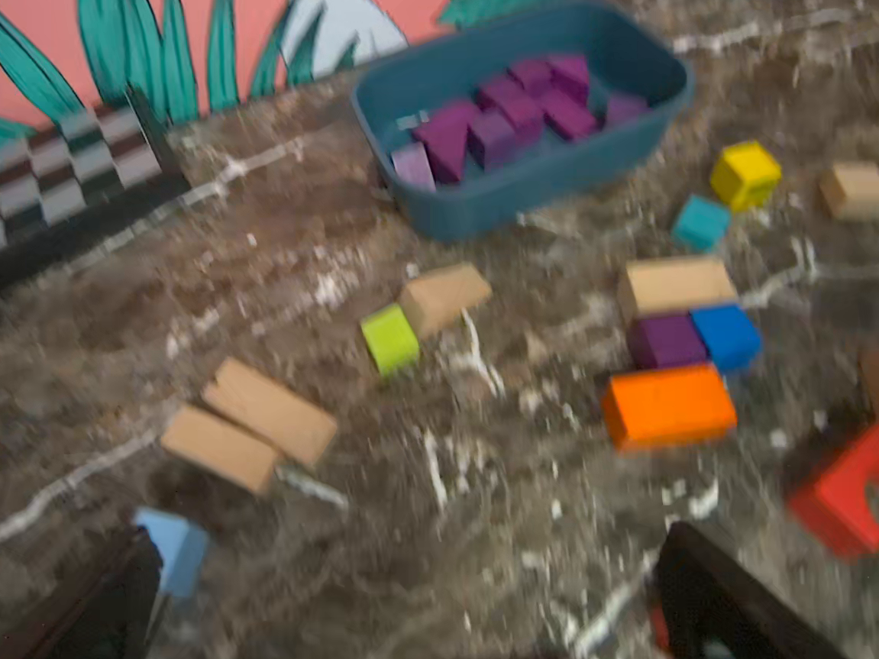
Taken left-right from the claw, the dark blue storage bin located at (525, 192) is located 8.7 centimetres right.
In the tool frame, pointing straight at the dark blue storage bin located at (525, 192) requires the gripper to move down.
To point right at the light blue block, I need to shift 11.6 centimetres left and 15.7 centimetres down.
